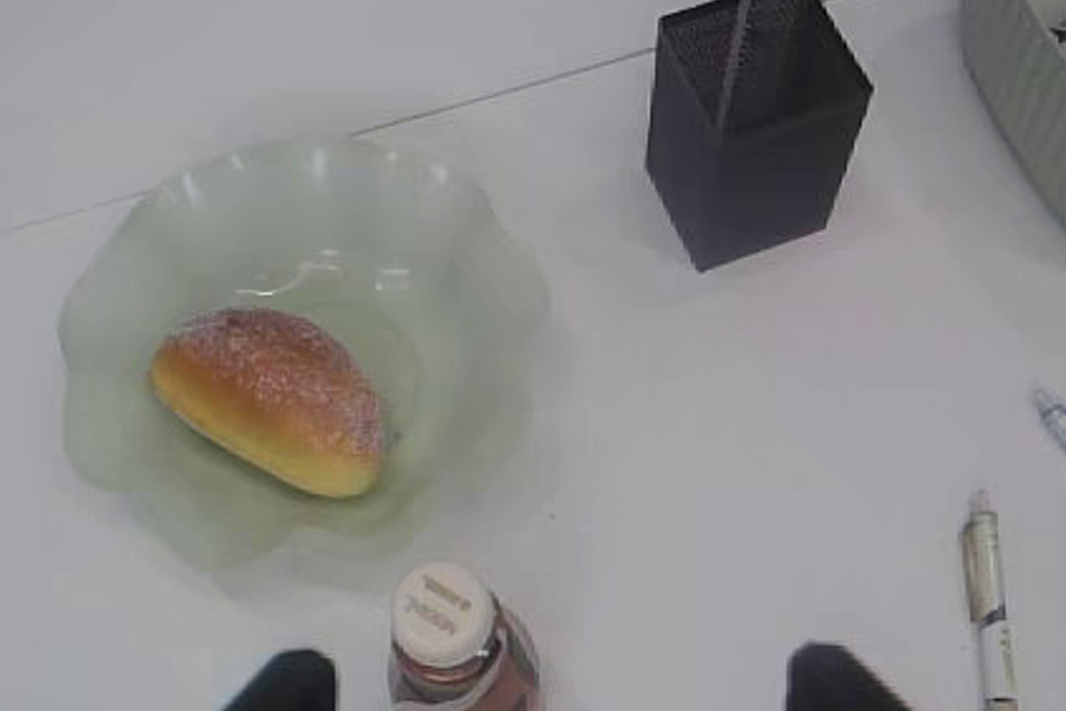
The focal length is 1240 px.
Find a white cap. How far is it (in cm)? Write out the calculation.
Location: (442, 616)
Edge pixels: (404, 578), (477, 651)
Span in the image = √((477 − 404)² + (651 − 578)²) = 103 px
Physical span ≈ 3.2 cm
Depth = focal length × physical span ÷ span in the image = 1240 × 3.2 ÷ 103 = 38.5 cm
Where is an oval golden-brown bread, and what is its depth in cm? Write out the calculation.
Location: (263, 381)
Edge pixels: (174, 335), (383, 447)
Span in the image = √((383 − 174)² + (447 − 335)²) = 237 px
Physical span ≈ 10.5 cm
Depth = focal length × physical span ÷ span in the image = 1240 × 10.5 ÷ 237 = 54.9 cm
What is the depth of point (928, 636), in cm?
54.2
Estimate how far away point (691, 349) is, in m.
0.605
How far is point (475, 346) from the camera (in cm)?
58.9
